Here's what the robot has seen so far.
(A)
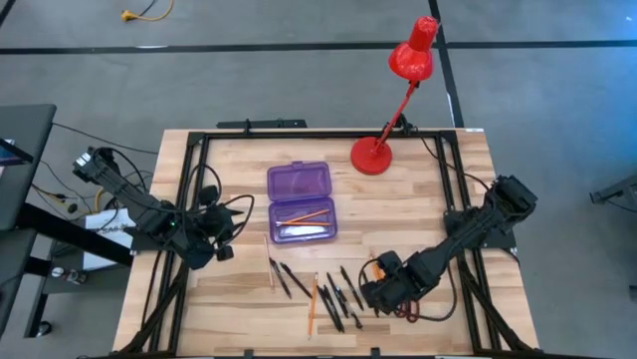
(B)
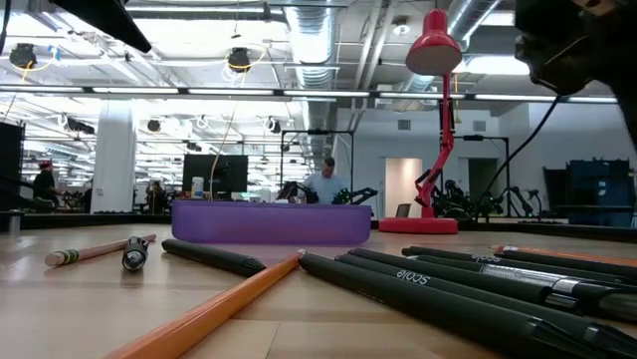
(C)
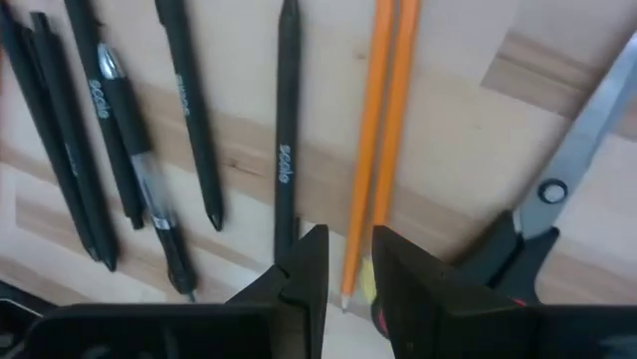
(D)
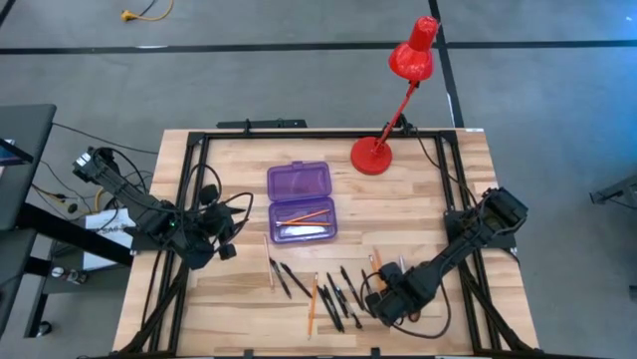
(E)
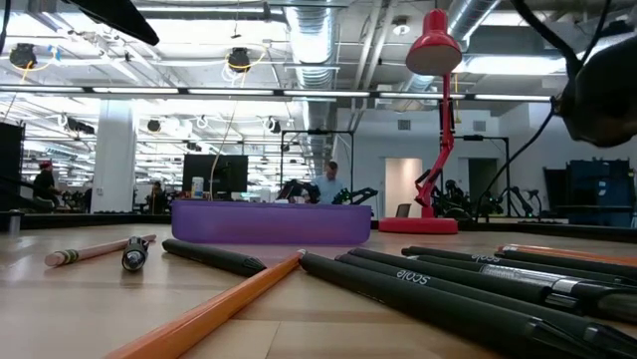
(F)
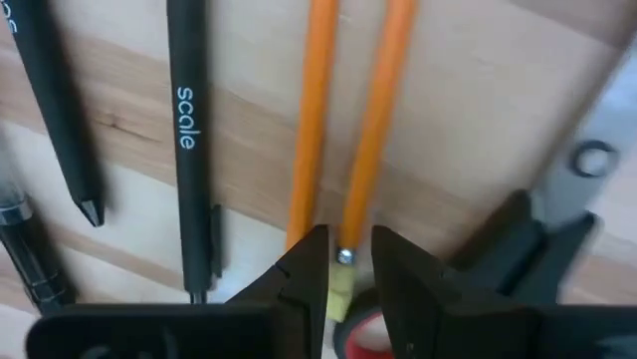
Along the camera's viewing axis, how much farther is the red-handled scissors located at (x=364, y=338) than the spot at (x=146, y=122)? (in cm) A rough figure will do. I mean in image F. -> By about 2cm.
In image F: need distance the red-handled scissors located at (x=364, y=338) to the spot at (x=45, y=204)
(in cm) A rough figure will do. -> Somewhere around 14cm.
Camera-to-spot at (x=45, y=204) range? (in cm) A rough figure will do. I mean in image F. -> About 12cm.
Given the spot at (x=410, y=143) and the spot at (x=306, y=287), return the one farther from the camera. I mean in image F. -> The spot at (x=410, y=143), I'd say.
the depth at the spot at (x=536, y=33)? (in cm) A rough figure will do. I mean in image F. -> 9cm or so.
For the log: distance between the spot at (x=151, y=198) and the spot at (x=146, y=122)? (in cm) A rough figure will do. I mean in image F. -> I get 3cm.
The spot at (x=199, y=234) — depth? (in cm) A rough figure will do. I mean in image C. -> 19cm, roughly.
